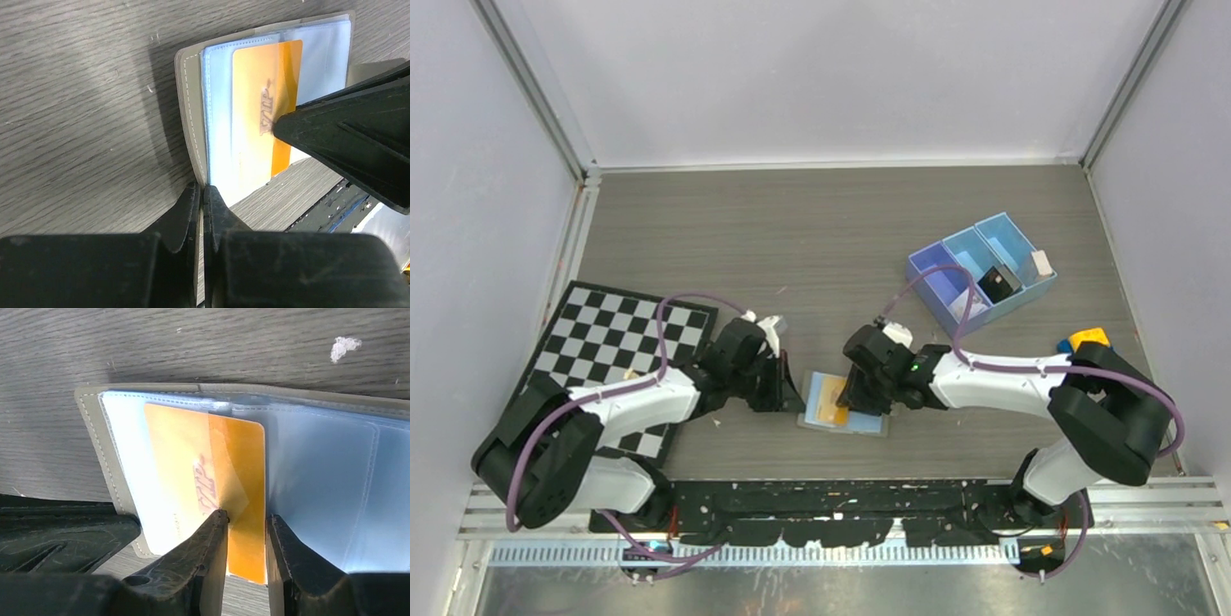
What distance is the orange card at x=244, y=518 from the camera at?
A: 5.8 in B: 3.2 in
A
